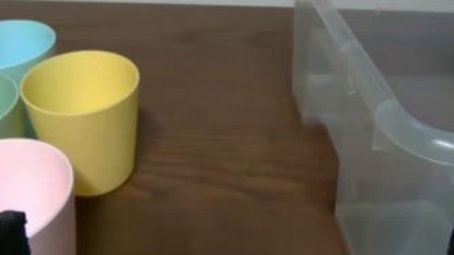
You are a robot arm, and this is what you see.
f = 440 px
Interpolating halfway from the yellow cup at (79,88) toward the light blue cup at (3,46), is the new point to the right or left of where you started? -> Left
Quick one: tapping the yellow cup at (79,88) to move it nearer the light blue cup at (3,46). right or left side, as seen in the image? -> Right
